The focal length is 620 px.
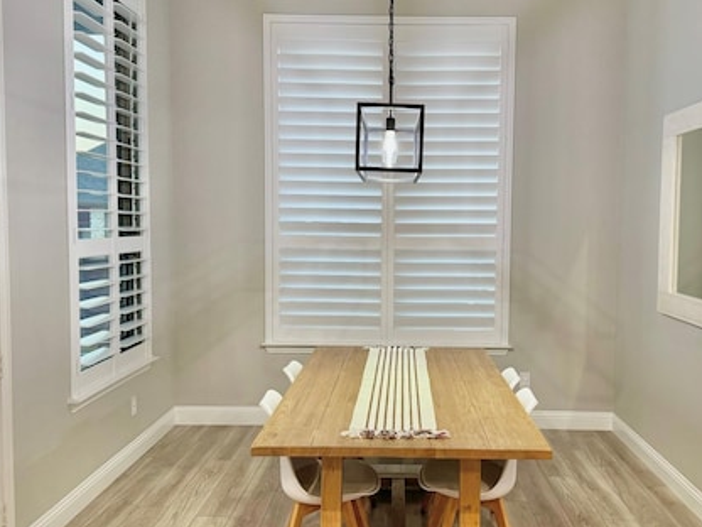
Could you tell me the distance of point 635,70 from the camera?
3994 millimetres

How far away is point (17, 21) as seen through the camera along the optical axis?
2.72 metres

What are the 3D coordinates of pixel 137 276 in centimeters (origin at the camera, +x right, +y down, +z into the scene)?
(-128, 8, 389)

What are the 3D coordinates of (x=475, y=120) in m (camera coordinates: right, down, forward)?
(0.87, -0.99, 4.29)

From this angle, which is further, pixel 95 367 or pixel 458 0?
pixel 458 0

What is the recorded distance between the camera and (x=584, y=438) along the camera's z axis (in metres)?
4.18

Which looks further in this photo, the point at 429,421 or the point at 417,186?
the point at 417,186

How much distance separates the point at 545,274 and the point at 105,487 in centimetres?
306

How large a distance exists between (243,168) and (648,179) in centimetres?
271

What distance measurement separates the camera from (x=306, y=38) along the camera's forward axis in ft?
14.3

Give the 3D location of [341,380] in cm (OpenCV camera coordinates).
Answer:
(-4, 55, 290)

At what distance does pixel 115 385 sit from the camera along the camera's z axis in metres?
3.60

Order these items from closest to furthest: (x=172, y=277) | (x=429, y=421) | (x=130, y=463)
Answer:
(x=429, y=421) → (x=130, y=463) → (x=172, y=277)

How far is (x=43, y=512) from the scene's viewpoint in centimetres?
292

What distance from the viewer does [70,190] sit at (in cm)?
314

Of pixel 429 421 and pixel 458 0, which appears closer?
pixel 429 421

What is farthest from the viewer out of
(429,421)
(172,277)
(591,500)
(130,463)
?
(172,277)

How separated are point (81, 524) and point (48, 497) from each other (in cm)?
24

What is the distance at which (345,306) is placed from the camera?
445 cm

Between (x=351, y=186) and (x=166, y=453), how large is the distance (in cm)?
213

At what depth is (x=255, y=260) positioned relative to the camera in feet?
14.8

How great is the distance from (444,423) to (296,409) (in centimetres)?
58

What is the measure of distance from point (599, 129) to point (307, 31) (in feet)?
7.02
